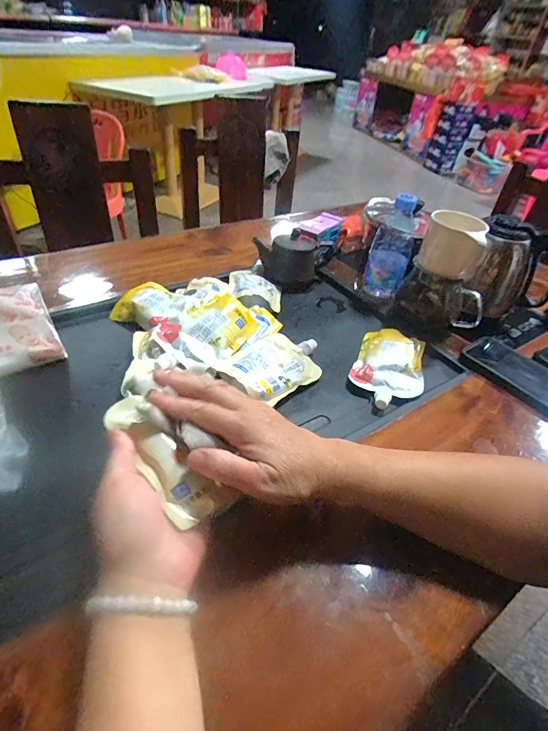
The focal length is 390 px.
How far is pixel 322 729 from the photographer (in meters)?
0.248

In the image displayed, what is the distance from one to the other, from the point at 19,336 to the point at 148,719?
0.407 m

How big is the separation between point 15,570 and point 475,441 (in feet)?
1.515

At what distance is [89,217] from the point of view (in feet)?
3.351

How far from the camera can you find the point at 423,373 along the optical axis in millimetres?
526

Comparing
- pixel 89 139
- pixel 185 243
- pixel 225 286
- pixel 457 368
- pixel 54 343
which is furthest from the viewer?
pixel 89 139

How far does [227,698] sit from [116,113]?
9.186ft

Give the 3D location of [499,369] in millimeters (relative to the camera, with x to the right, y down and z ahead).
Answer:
(306, 5, 523)

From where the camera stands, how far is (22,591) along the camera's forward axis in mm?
297

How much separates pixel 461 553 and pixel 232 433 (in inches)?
8.41

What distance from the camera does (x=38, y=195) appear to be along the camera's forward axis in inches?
38.14

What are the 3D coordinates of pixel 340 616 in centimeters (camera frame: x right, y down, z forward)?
(5.0, 19.0, 29.3)

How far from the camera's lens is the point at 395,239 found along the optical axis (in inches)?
24.40

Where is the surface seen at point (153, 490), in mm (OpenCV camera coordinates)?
(-88, 92, 283)

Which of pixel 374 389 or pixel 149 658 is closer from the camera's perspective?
pixel 149 658

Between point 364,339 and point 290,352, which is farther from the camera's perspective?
point 364,339

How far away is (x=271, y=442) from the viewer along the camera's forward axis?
291 mm

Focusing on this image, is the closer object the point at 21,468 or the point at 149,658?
the point at 149,658

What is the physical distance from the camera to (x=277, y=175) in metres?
1.361

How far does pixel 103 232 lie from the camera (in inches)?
41.22

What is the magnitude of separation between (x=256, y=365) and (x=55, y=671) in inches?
12.55

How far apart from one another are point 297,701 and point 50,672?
166mm

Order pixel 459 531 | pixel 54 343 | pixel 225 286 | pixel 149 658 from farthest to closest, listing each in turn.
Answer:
pixel 225 286, pixel 54 343, pixel 459 531, pixel 149 658
